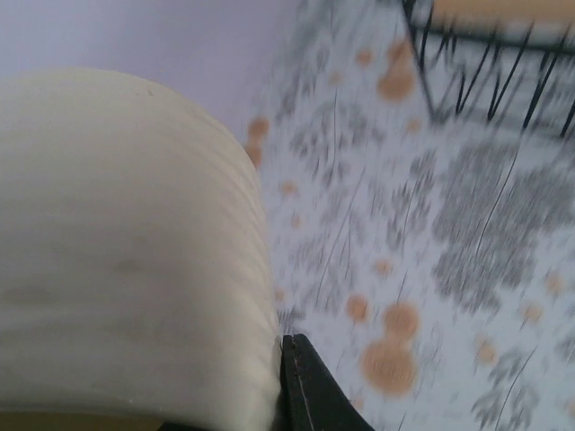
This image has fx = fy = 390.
The estimated depth of point x=430, y=246 from the camera is 14.2 in.
From the lens, point x=479, y=74 is about 15.3 in away.
Of point x=371, y=125 and point x=295, y=348, the camera is closer to point x=295, y=348.
Seen from the camera, point x=222, y=21 lies at a depth of 15.7 in.
The camera is separated from point x=373, y=171 by 15.7 in.
Looking through the camera, point x=488, y=217 is about 13.8 in away.
